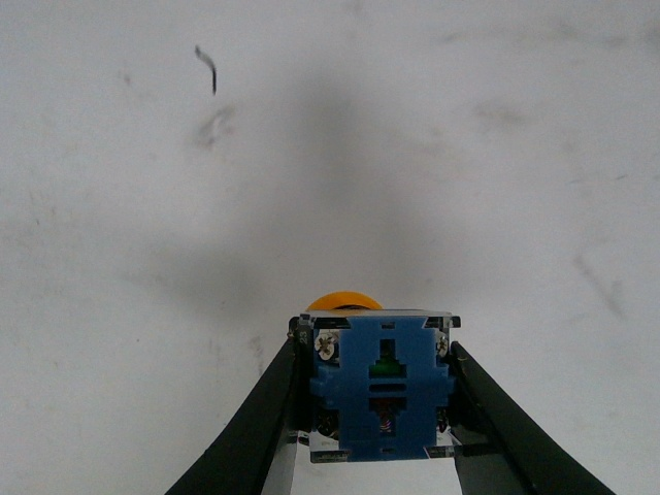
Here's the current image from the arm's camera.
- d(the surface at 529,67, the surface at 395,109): 3.9 in
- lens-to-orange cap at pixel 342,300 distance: 5.3 in
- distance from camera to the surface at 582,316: 8.9 in
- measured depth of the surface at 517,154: 9.8 in
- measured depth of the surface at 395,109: 9.9 in
